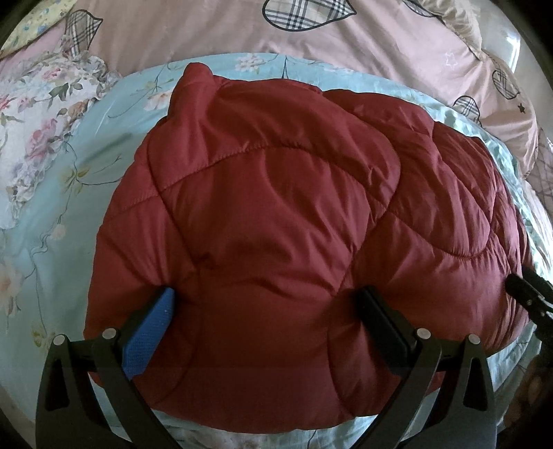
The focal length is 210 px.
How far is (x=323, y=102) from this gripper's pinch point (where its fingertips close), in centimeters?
14.1

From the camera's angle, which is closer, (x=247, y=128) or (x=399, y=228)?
(x=399, y=228)

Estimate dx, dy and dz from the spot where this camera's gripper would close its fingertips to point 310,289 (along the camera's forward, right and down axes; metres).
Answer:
(-0.033, 0.021, -0.005)

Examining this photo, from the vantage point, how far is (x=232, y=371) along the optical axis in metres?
0.082

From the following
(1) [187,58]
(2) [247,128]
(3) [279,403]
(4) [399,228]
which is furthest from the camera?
(1) [187,58]

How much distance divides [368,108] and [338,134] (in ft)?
0.305

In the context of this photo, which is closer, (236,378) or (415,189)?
(236,378)

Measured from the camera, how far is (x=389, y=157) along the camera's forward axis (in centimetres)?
12.4

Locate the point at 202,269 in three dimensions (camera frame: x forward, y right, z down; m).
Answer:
(0.103, -0.033, 0.022)

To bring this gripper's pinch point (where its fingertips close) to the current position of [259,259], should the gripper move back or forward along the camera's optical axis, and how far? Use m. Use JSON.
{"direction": "back", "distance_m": 0.032}

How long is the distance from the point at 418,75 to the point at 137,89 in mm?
654

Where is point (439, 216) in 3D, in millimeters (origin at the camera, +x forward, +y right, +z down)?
(106, 113, -7)

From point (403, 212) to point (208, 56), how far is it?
469 millimetres

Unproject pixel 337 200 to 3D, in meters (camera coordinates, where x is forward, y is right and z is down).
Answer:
(0.108, 0.037, -0.014)

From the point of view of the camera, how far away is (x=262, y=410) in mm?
71

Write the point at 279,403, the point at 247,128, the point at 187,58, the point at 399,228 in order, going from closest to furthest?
1. the point at 279,403
2. the point at 399,228
3. the point at 247,128
4. the point at 187,58

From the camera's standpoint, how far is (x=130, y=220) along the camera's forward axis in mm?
105

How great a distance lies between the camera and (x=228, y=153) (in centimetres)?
12.3

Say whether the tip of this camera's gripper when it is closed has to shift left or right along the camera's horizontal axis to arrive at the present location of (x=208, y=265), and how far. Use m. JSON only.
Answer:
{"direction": "left", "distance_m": 0.029}

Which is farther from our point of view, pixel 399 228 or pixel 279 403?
pixel 399 228

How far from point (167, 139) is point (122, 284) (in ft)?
0.311

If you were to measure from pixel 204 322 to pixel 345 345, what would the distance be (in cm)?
7.1

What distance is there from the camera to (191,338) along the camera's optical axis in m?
0.092

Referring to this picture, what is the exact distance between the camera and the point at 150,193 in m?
0.112

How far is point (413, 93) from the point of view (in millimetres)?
361

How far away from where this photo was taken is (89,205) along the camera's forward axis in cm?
19.7

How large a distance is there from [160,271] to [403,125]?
22.9cm
